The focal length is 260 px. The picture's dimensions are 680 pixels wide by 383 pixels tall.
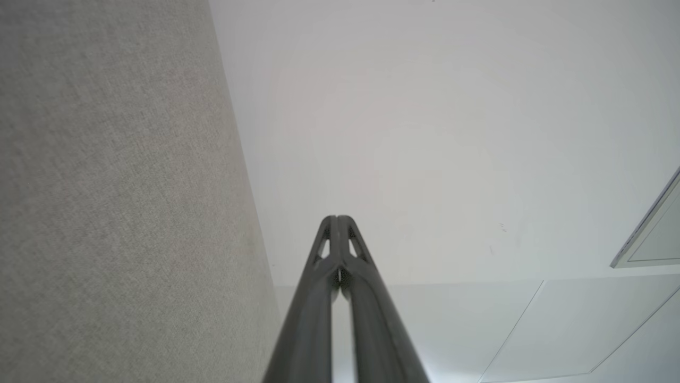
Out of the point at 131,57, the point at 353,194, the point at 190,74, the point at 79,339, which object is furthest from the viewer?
the point at 353,194

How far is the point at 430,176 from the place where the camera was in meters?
0.593

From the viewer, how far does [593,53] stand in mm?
443

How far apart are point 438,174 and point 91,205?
57.4 centimetres

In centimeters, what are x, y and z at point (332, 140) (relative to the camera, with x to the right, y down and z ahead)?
(-1.6, -8.9, 56.0)

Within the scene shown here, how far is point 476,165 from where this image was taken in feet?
1.869

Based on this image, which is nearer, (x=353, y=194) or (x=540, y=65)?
(x=540, y=65)

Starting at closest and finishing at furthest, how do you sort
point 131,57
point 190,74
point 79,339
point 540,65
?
point 79,339
point 131,57
point 190,74
point 540,65

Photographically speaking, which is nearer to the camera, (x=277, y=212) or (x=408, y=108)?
(x=408, y=108)

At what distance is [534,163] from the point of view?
1.818 ft

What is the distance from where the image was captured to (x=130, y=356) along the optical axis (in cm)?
17.4

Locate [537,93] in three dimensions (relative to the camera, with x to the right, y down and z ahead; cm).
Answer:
(37.1, -16.6, 48.4)

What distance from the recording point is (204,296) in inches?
10.40

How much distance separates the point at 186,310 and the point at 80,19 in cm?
23.2

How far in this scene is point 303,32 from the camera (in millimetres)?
466

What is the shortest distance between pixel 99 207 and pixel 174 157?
3.19 inches

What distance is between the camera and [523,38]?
0.441 meters

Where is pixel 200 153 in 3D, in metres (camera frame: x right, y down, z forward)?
(-0.145, -0.028, 0.269)

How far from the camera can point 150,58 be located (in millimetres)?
201

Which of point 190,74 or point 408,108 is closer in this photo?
point 190,74

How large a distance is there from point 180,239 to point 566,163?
0.708 metres

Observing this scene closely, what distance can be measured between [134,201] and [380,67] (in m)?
0.439

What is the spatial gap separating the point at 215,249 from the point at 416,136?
0.428 meters
